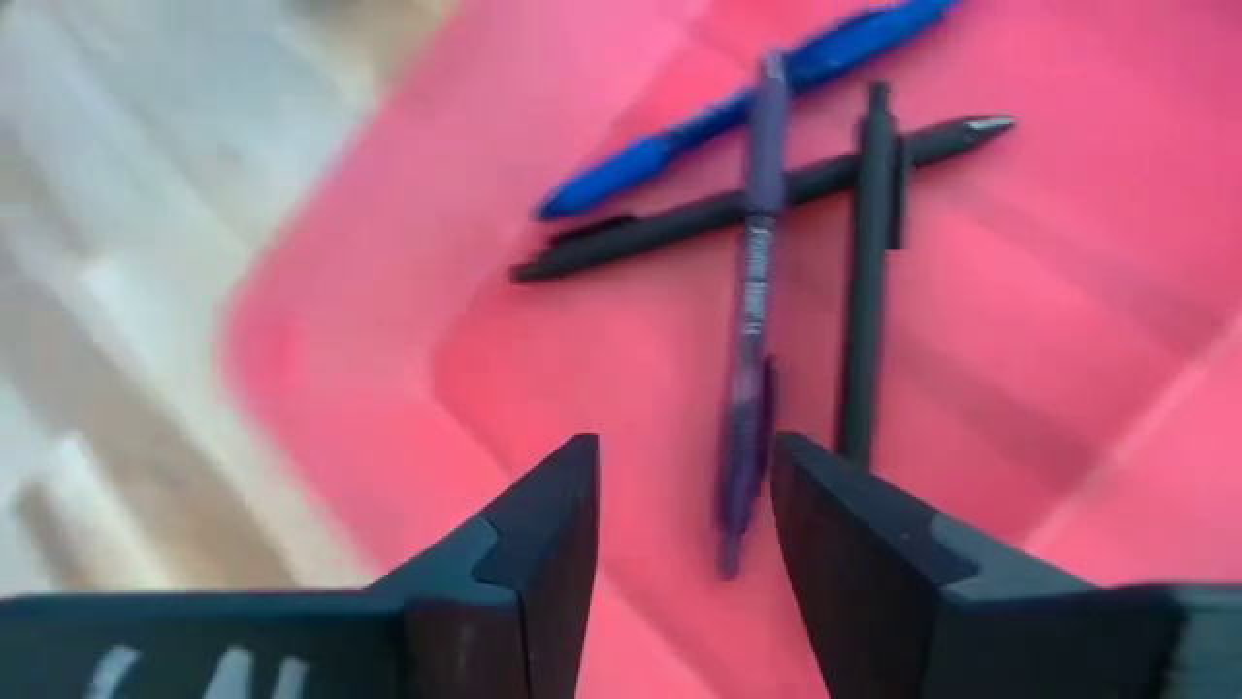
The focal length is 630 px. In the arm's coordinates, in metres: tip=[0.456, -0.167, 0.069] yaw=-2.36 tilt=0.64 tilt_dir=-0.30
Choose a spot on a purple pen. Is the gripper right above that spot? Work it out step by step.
Purple pen: at (748, 414)
Going straight down, the gripper lands at: (746, 464)
Offset right in the image ≈ 0.001 m
Offset up in the image ≈ 0.013 m
Image right, in the arm's axes = (cos(yaw), sin(yaw)) = (cos(-2.36), sin(-2.36)) = (-0.710, -0.704)
Image up, in the arm's axes = (-sin(yaw), cos(yaw)) = (0.704, -0.710)
Move = offset right × image right + offset up × image up = 0.001 × (-0.710, -0.704) + 0.013 × (0.704, -0.710) = (0.008, -0.010) m
Goal = tip + move = (0.456, -0.167) + (0.008, -0.010) = (0.464, -0.177) m
Distance to move = √(0.008² + (-0.010)²) = 0.013 m
Lined up (within 0.02 m)? 0.013 < 0.02, so yes
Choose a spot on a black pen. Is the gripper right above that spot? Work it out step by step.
Black pen: at (623, 235)
Going straight down, the gripper lands at: (746, 464)
Offset right in the image ≈ -0.034 m
Offset up in the image ≈ 0.066 m
Image right, in the arm's axes = (cos(yaw), sin(yaw)) = (cos(-2.36), sin(-2.36)) = (-0.710, -0.704)
Image up, in the arm's axes = (-sin(yaw), cos(yaw)) = (0.704, -0.710)
Move = offset right × image right + offset up × image up = -0.034 × (-0.710, -0.704) + 0.066 × (0.704, -0.710) = (0.071, -0.023) m
Goal = tip + move = (0.456, -0.167) + (0.071, -0.023) = (0.527, -0.190) m
Distance to move = √(0.071² + (-0.023)²) = 0.075 m
Lined up (within 0.02 m)? 0.075 ≥ 0.02, so no
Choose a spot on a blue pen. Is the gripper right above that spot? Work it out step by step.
Blue pen: at (850, 39)
Going straight down, the gripper lands at: (746, 464)
Offset right in the image ≈ 0.032 m
Offset up in the image ≈ 0.113 m
Image right, in the arm's axes = (cos(yaw), sin(yaw)) = (cos(-2.36), sin(-2.36)) = (-0.710, -0.704)
Image up, in the arm's axes = (-sin(yaw), cos(yaw)) = (0.704, -0.710)
Move = offset right × image right + offset up × image up = 0.032 × (-0.710, -0.704) + 0.113 × (0.704, -0.710) = (0.057, -0.103) m
Goal = tip + move = (0.456, -0.167) + (0.057, -0.103) = (0.513, -0.270) m
Distance to move = √(0.057² + (-0.103)²) = 0.118 m
Lined up (within 0.02 m)? 0.118 ≥ 0.02, so no
